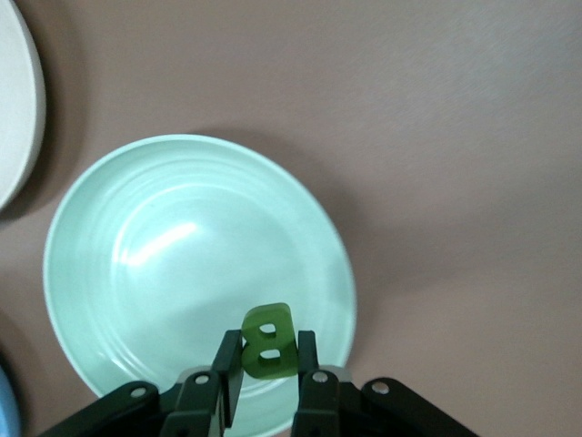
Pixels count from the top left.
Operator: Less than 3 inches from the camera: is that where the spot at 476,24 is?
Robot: no
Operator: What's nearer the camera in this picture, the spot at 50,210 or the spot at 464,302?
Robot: spot at 464,302
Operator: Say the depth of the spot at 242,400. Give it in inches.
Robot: 9.3
